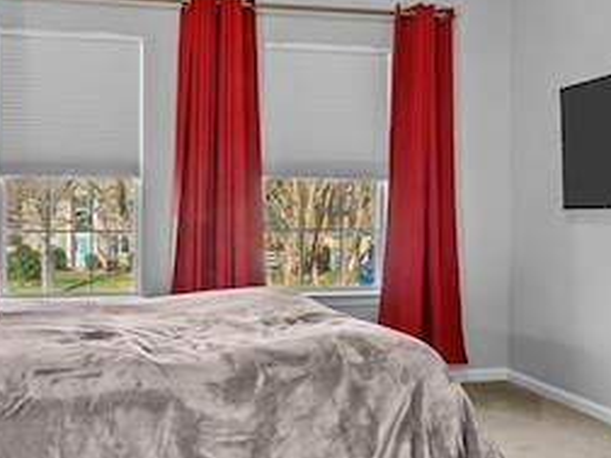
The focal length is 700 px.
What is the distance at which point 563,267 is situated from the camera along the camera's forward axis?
4.35 meters

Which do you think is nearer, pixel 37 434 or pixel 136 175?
pixel 37 434

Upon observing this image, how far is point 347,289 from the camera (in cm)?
463

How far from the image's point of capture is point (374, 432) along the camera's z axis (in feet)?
5.72

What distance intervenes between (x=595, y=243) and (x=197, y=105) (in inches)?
92.5

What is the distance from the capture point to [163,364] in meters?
1.67

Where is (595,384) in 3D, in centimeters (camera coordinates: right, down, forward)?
(155, 85, 409)

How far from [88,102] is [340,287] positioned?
1.98m

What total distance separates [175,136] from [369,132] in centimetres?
128

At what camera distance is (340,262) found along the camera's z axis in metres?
4.70

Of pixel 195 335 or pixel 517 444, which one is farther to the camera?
pixel 517 444

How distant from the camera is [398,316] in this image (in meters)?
4.51

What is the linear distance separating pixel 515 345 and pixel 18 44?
364 centimetres

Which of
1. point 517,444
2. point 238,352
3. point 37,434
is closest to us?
point 37,434

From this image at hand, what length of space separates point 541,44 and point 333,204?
1.61m

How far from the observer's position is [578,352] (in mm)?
4224

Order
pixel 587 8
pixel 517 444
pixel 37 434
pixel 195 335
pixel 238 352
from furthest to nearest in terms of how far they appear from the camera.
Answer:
pixel 587 8 → pixel 517 444 → pixel 195 335 → pixel 238 352 → pixel 37 434

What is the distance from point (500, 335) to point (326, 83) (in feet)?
6.64

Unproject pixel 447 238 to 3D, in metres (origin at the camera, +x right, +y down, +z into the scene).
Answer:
(0.86, 0.06, 4.56)

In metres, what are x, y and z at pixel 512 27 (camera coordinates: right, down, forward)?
(1.33, -1.33, 4.85)

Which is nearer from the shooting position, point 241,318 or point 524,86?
point 241,318

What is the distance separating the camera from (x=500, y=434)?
145 inches

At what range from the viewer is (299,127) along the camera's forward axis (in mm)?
4457
